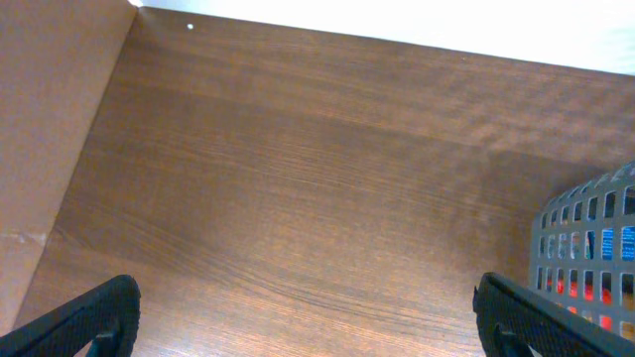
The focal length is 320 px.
Quick one: depth of pixel 48,157? Tell me briefly. -> Pixel 48,157 appears at a camera distance of 0.477 metres.
Is it the case that pixel 272,84 lies farther from the camera than pixel 69,337? True or false? -> True
Give the depth of pixel 204,162 relative to the camera. Tell me briefly. -> Measured from the camera, pixel 204,162 is 0.501 metres away.
